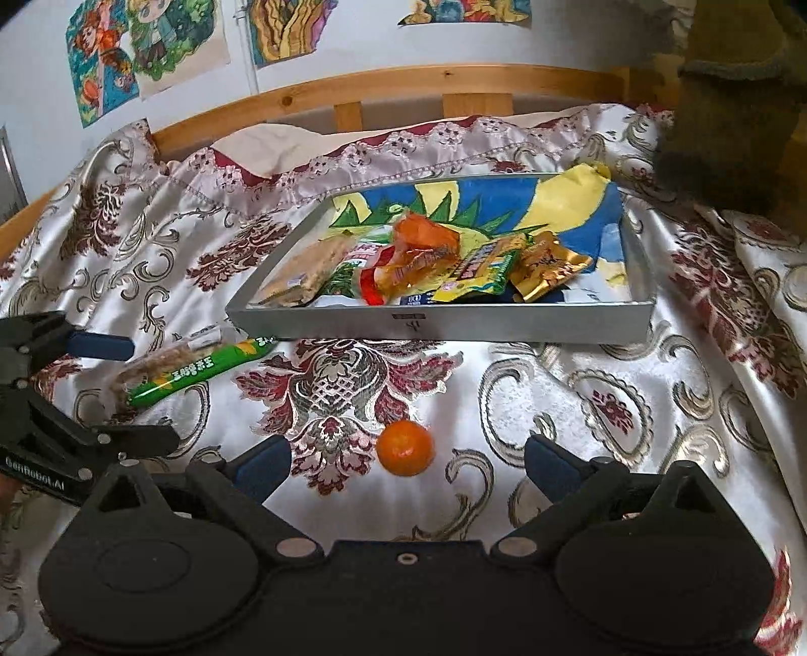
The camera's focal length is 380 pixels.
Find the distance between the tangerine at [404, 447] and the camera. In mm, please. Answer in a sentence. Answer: The tangerine at [404, 447] appears at a camera distance of 217 mm.
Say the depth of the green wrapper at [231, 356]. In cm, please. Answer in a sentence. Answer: In camera coordinates, the green wrapper at [231, 356] has a depth of 30.0 cm.
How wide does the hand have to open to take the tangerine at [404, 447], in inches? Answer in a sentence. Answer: The tangerine at [404, 447] measures 1.4 in across.
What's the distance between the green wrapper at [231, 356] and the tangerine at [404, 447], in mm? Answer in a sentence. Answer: The tangerine at [404, 447] lies at a distance from the green wrapper at [231, 356] of about 178 mm.
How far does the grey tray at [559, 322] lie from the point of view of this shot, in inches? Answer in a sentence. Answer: From the viewpoint of this photo, the grey tray at [559, 322] is 9.2 in away.
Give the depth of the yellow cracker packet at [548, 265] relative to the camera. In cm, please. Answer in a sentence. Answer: From the lens, the yellow cracker packet at [548, 265] is about 26.2 cm away.
